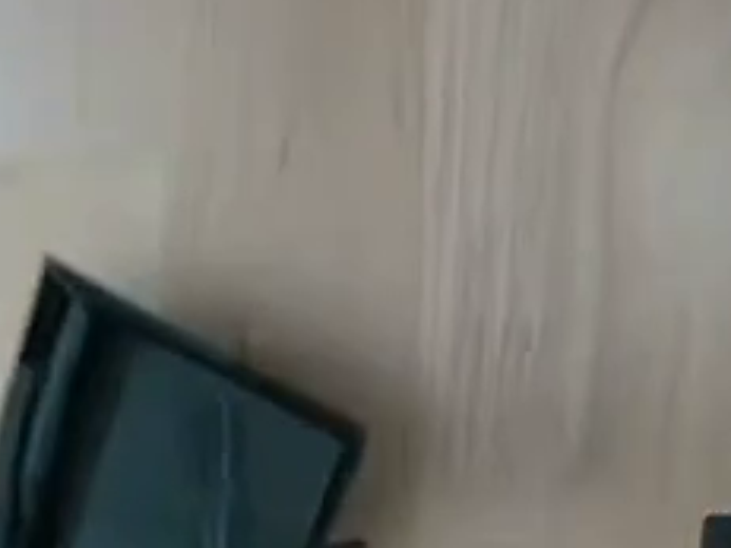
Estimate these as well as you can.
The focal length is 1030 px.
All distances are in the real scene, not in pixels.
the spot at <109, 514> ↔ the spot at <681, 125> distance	103 mm.
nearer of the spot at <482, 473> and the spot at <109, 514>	The spot at <482, 473>.
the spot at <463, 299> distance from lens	142 mm.
